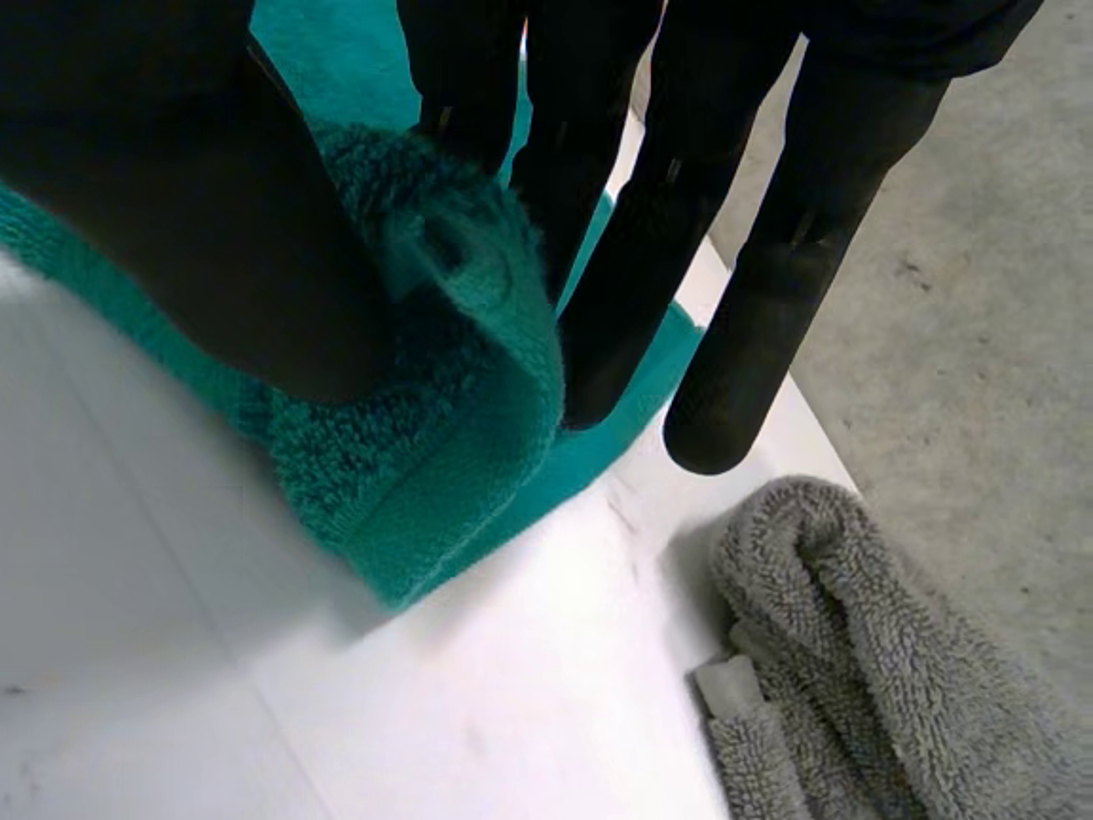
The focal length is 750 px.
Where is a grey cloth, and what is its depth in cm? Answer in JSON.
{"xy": [885, 735], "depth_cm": 22.0}
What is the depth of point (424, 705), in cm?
15.9
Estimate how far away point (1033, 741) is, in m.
0.208
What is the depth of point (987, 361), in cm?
52.5
